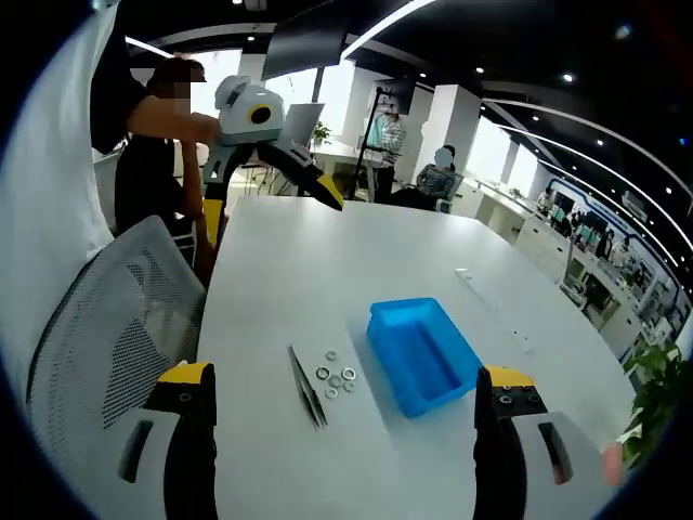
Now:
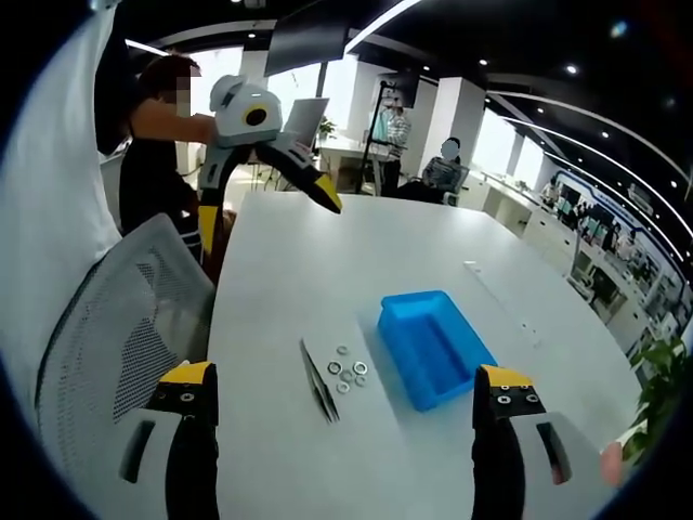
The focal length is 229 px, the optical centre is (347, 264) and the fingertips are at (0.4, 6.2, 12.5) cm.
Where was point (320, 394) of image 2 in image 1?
[308, 400]
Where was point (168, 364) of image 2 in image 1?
[158, 365]
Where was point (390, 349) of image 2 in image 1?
[379, 356]
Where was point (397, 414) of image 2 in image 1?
[386, 420]
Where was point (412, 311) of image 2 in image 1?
[401, 318]
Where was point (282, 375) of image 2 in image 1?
[271, 379]
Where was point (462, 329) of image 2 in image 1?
[453, 337]
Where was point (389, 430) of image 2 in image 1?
[377, 435]
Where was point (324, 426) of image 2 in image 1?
[312, 431]
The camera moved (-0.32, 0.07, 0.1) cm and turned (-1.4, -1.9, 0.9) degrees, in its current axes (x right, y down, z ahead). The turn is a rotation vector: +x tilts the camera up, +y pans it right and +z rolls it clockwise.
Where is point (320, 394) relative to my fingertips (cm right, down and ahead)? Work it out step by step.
Same point in image 1: (308, 400)
Lens distortion: too large to triangulate
Estimated depth ≈ 23.9 cm
Right of the camera ≈ -3.2 cm
Down from the camera ≈ 15.4 cm
From the fingertips = (right, down, depth) - fingertips = (-3.2, 15.4, 23.9) - (0.4, 6.2, 12.5) = (-3.6, 9.2, 11.4) cm
Between the fingers? no
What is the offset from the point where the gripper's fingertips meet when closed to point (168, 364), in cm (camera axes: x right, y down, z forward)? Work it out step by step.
Same point in image 1: (158, 365)
Lens distortion: too large to triangulate
Estimated depth ≈ 19.4 cm
Right of the camera ≈ -21.7 cm
Down from the camera ≈ 12.0 cm
From the fingertips = (right, down, depth) - fingertips = (-21.7, 12.0, 19.4) - (0.4, 6.2, 12.5) = (-22.1, 5.8, 6.9) cm
Between the fingers? no
